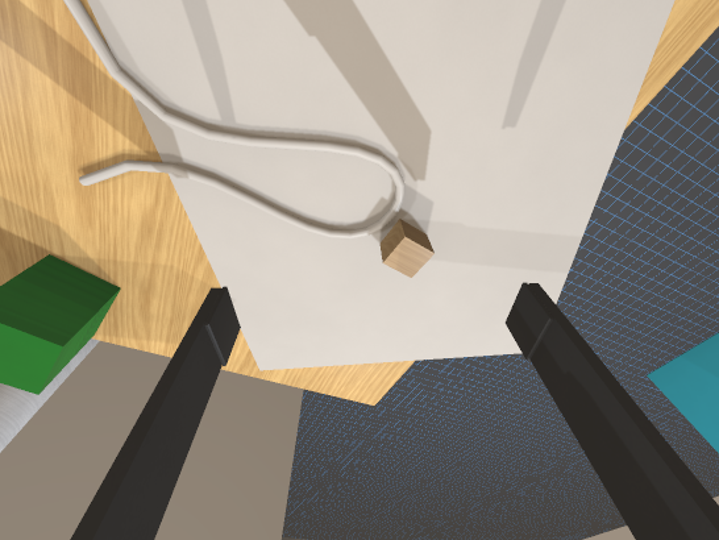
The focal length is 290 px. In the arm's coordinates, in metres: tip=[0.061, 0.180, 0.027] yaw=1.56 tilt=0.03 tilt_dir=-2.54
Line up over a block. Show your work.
Block: at (406, 249)
Going straight down, the gripper lands at: (368, 234)
Gap right in the picture ≈ 0.019 m
Gap up in the picture ≈ -0.001 m
Picture right, in the arm's axes = (cos(yaw), sin(yaw)) = (cos(1.56), sin(1.56)) = (0.011, 1.000)
Picture up, in the arm's axes = (-sin(yaw), cos(yaw)) = (-1.000, 0.011)
Move = gap right * picture right + gap up * picture up = 0.019 * (0.011, 1.000) + (-0.001) * (-1.000, 0.011) = (0.001, 0.019) m
New position = tip + move = (0.061, 0.180) + (0.001, 0.019) = (0.062, 0.199) m
Distance to move = sqrt(0.001^2 + 0.019^2) = 0.019 m
Lined up to begin with (within 0.02 m)? 0.019 < 0.02, so yes
